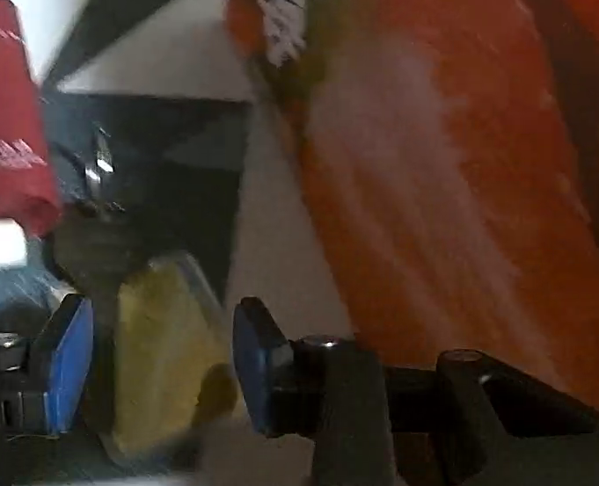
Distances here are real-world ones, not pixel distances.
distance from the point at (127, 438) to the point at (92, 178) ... 0.090 m
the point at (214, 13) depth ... 0.286 m
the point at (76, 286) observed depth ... 0.182 m
